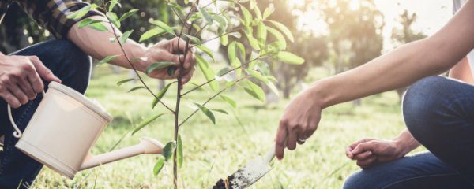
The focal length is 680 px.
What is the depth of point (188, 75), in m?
1.614
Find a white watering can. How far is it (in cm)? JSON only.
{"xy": [71, 132], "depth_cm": 144.3}
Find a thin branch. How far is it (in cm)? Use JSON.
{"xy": [133, 65], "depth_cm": 166.4}
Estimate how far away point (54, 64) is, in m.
1.664
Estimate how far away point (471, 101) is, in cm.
133.9
